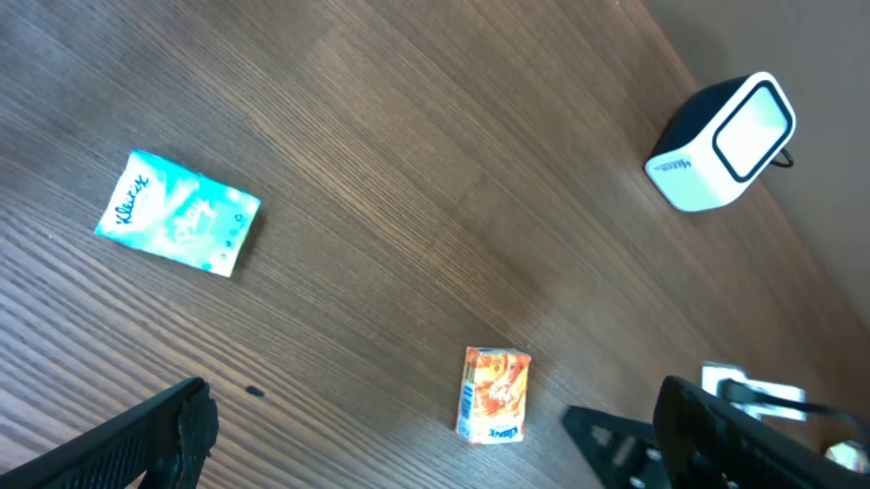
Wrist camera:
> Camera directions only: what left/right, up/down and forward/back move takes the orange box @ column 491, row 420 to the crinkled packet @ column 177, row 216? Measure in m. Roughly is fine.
left by 0.19 m, up by 0.16 m, back by 0.10 m
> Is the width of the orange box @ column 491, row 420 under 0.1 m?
yes
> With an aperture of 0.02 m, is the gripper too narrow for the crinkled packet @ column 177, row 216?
yes
